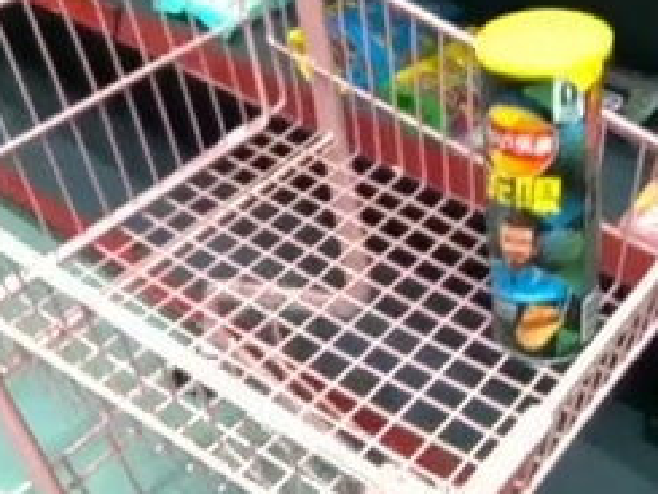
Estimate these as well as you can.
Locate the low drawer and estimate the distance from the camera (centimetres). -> There isn't a low drawer in this view.
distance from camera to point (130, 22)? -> It's roughly 104 cm from the lens.
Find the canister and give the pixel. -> (546, 175)
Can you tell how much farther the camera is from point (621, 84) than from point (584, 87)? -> Estimated 50 cm.
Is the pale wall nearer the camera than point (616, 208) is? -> No pale wall in view, so I can't say.
